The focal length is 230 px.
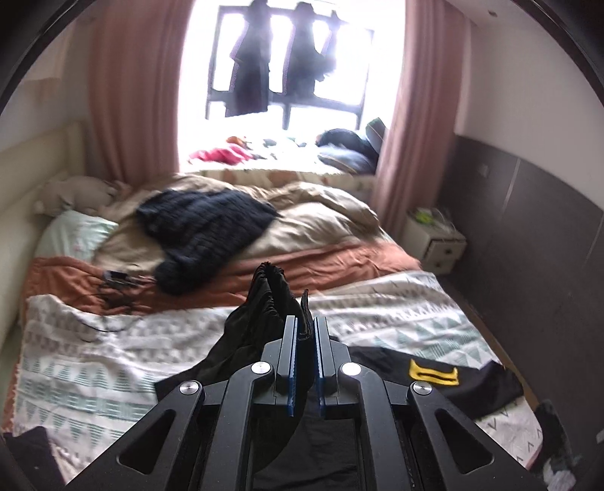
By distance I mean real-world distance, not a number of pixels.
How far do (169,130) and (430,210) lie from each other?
175.3 cm

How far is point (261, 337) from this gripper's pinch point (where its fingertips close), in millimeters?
43

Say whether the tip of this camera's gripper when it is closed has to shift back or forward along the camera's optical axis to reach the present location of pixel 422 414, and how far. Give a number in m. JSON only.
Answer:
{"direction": "back", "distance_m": 0.082}

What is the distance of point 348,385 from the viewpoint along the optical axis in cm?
7.0

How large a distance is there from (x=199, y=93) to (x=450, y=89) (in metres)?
2.133

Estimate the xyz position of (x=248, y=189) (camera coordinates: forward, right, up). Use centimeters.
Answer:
(118.7, -29.8, 39.2)

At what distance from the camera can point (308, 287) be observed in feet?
2.506

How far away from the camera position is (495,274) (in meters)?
1.186

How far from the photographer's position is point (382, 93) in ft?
5.677

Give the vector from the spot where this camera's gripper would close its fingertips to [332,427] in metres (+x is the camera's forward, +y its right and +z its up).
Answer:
(0.266, 0.062, -0.320)

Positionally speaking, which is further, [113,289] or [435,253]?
[435,253]

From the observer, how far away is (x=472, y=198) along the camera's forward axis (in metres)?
1.331

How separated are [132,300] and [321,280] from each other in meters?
0.656

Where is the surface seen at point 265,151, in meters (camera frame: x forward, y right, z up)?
(1.602, -0.295, 0.842)

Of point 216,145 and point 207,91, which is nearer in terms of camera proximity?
point 216,145

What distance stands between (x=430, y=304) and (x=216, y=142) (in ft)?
5.408

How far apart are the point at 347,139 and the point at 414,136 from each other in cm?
56.8

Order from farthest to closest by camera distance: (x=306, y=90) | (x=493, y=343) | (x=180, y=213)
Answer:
(x=306, y=90) > (x=493, y=343) > (x=180, y=213)

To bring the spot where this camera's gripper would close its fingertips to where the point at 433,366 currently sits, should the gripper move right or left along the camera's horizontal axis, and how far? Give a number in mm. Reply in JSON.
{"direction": "right", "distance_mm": 376}

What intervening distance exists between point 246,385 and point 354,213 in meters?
1.074

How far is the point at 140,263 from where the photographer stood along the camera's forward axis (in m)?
0.677

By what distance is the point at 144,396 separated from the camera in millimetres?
380

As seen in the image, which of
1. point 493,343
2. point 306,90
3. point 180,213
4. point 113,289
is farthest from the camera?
point 306,90

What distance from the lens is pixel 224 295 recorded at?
0.684 metres

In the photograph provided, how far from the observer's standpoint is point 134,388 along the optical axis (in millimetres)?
386

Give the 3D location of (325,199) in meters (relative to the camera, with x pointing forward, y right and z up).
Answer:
(1.098, 0.105, 0.301)
